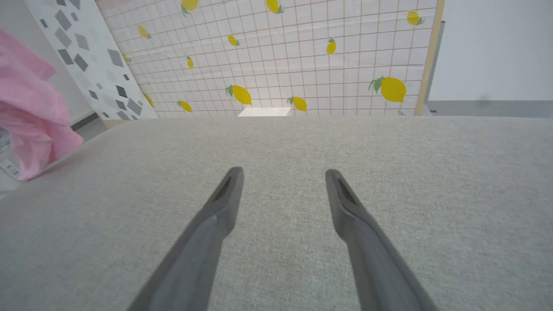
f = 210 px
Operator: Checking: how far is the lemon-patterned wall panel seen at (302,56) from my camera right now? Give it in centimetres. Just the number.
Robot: 75.0
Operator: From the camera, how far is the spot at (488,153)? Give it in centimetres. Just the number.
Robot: 20.2
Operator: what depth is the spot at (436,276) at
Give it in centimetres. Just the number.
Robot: 12.7
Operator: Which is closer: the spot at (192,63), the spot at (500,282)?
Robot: spot at (500,282)
